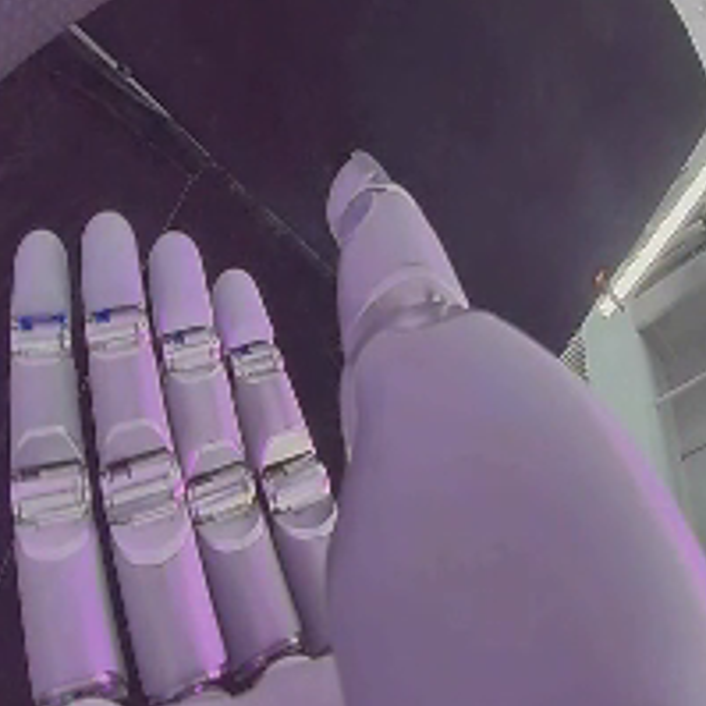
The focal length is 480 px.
Q1. What's the camera depth reading for the surface at [693, 76]?
(A) 0.440 m (B) 0.927 m (C) 0.208 m
A1. B

Q2. Depth estimate for the surface at [129, 161], please.
(A) 0.538 m (B) 0.787 m (C) 1.151 m (D) 1.685 m
A2. B

Q3. Which sits closer to the camera, the surface at [157, 30] or the surface at [502, 97], in this frame?
(A) the surface at [157, 30] (B) the surface at [502, 97]
A3. A

Q4. What is the distance between the camera and the surface at [317, 12]?
(A) 0.836 m (B) 0.494 m
A4. A

Q5. What is the depth value of the surface at [257, 51]?
(A) 1.723 m (B) 0.853 m
A5. B

